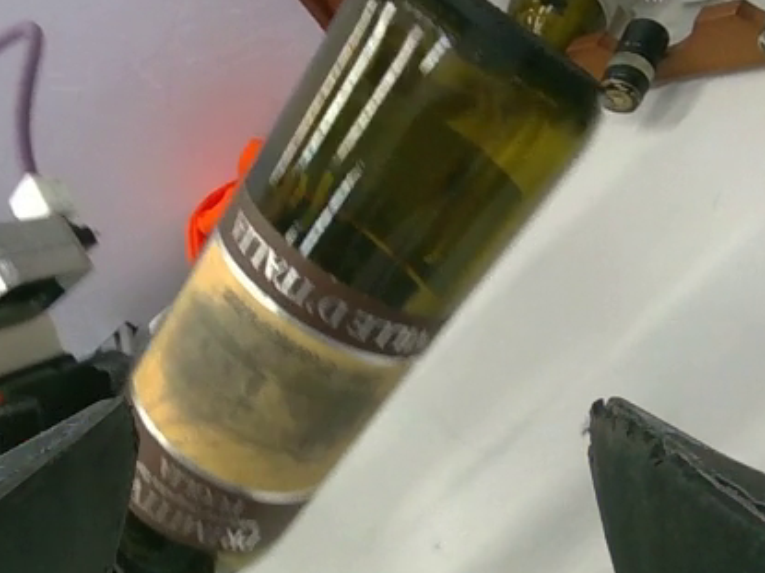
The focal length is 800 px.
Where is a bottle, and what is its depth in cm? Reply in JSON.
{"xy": [439, 113], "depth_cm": 18.4}
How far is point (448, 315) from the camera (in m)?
0.217
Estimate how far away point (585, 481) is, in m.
0.377
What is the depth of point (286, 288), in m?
0.201
